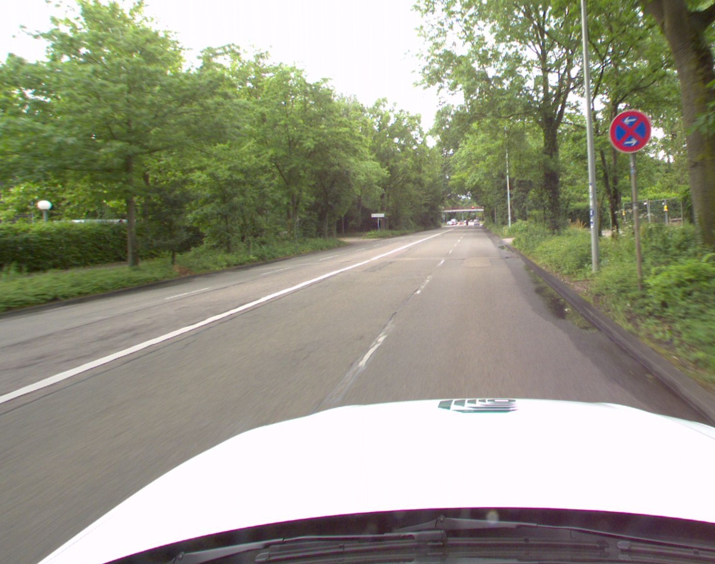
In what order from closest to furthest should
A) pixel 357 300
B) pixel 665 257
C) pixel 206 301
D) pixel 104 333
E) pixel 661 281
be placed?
pixel 661 281, pixel 665 257, pixel 104 333, pixel 357 300, pixel 206 301

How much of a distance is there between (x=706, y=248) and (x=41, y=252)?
85.8 feet

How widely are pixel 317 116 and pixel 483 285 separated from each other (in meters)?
22.4

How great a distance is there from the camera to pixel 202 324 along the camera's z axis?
7952mm

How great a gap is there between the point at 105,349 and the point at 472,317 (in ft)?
15.3

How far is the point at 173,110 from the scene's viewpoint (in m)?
16.4

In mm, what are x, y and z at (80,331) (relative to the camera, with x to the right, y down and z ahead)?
(-4091, 660, 8745)

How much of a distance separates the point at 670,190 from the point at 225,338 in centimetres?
3320

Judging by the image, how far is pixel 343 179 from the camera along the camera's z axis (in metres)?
36.1

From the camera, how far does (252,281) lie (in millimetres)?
14531

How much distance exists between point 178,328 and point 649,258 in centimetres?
721

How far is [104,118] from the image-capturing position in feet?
53.1

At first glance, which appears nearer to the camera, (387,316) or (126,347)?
(126,347)

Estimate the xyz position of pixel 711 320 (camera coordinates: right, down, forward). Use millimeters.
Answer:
(3303, 399, 3928)

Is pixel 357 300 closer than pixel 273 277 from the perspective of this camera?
Yes

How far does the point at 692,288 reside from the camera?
4677 millimetres

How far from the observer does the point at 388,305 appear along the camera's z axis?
8654mm

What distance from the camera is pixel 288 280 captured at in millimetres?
13479

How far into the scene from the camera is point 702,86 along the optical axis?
18.3ft

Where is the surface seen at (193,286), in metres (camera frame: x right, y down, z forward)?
(-4.41, 0.01, 15.17)

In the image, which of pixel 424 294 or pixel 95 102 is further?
pixel 95 102

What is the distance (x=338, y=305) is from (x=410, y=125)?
50.4 meters

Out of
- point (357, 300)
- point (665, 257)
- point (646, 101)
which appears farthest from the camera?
point (646, 101)
